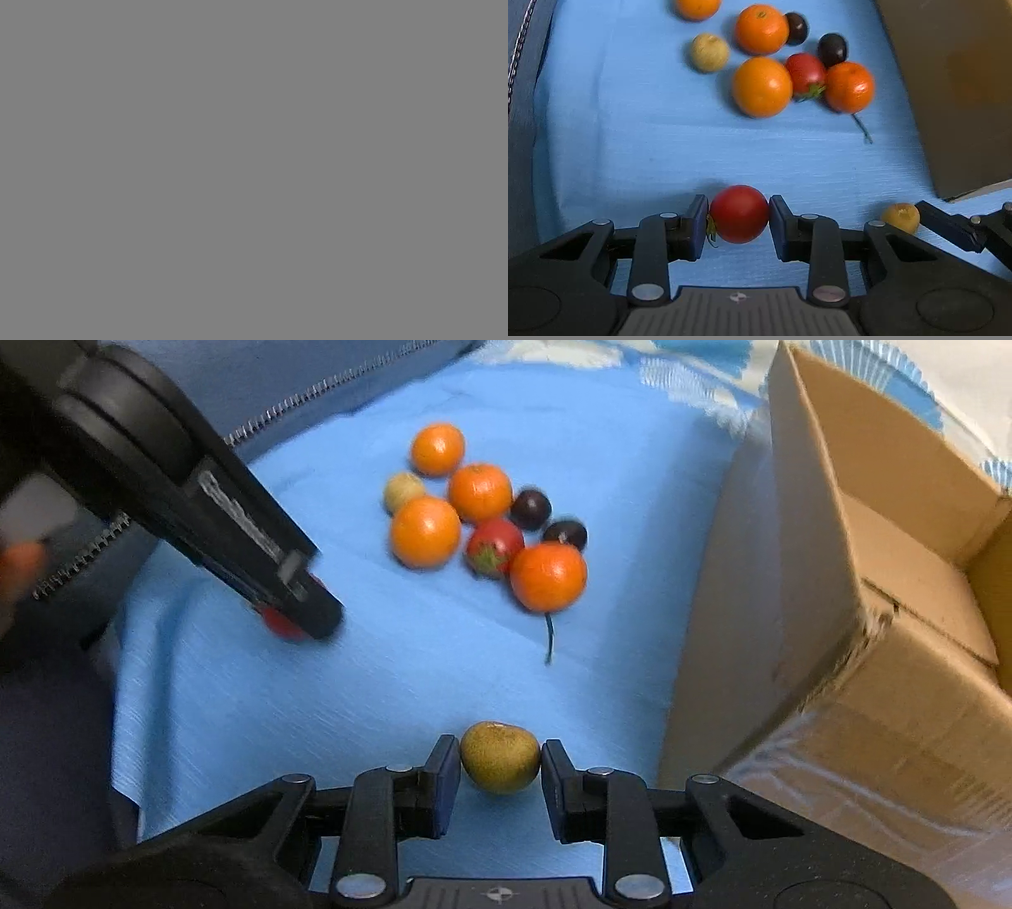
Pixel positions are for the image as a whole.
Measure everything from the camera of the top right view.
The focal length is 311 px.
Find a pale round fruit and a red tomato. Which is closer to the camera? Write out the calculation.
Pale round fruit: at (710, 52), depth ≈ 20.3 cm
Red tomato: at (739, 214), depth ≈ 14.3 cm
Compare the depths: 14.3 < 20.3
Answer: red tomato
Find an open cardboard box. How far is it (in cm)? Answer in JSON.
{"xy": [956, 50], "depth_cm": 20.6}
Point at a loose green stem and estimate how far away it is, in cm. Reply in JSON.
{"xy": [863, 129], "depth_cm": 23.5}
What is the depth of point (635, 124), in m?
0.191
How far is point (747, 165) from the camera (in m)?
0.201
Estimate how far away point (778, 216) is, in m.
0.120
